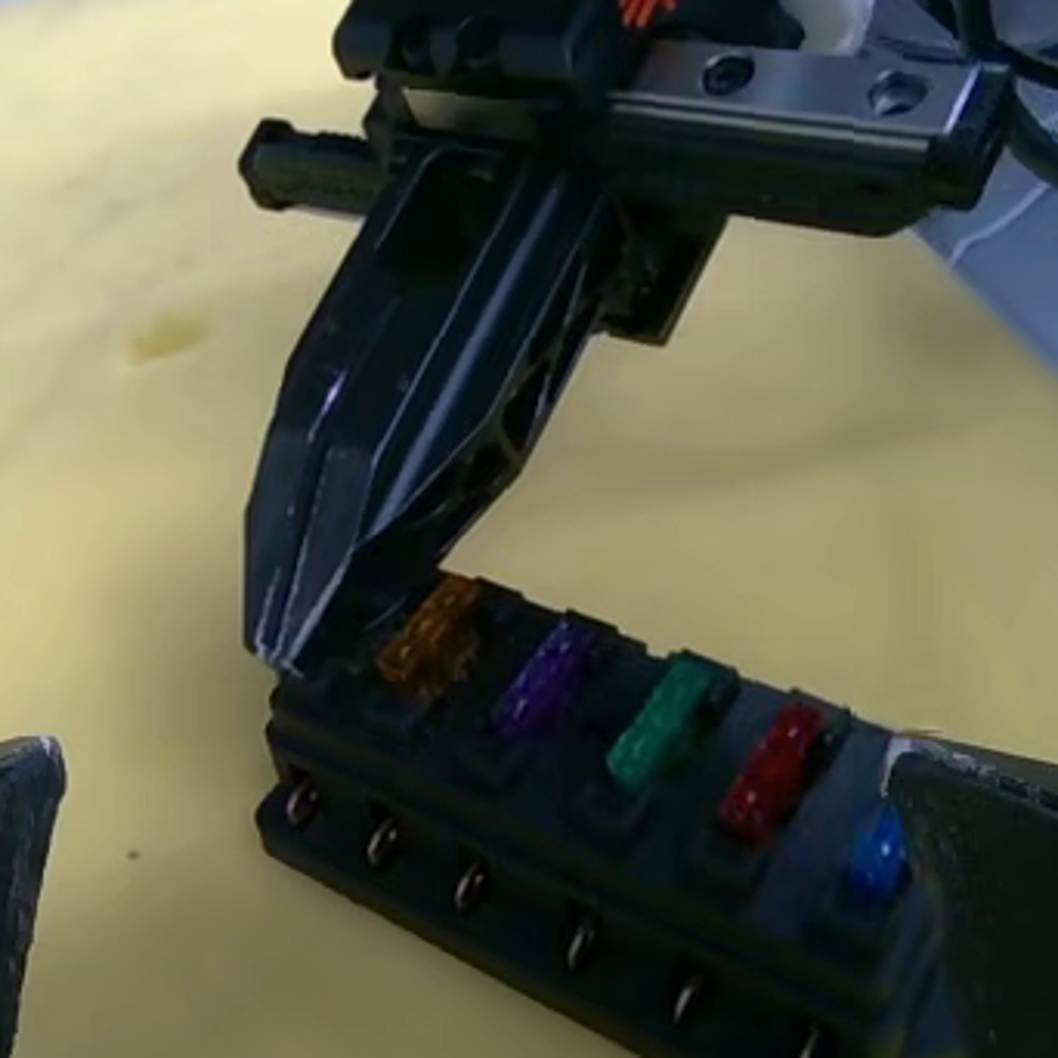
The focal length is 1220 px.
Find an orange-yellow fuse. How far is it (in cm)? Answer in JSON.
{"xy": [431, 651], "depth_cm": 16.4}
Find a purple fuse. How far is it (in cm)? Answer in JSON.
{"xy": [533, 706], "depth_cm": 15.6}
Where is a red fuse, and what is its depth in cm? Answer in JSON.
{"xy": [768, 790], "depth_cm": 14.5}
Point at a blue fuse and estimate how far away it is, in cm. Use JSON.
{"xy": [877, 870], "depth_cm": 13.6}
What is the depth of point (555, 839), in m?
0.150
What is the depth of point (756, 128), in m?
0.143
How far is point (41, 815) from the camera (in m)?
0.098
